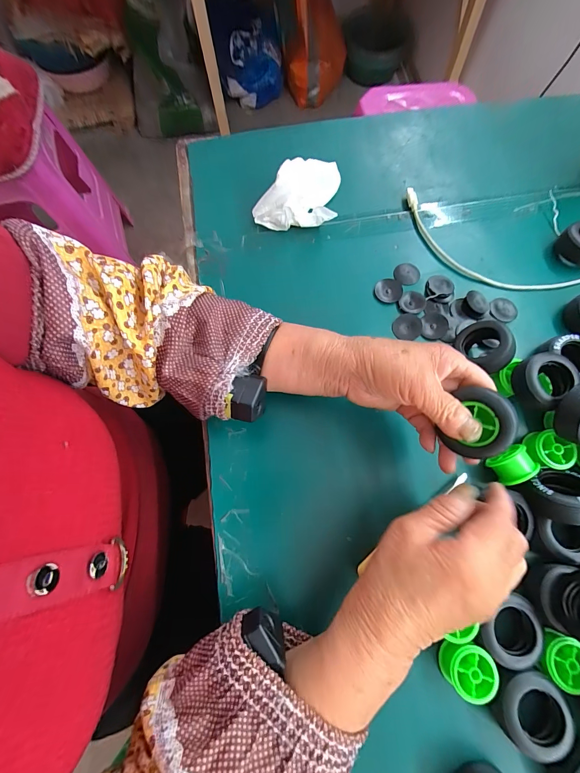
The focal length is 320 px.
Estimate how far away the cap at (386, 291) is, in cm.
33.5
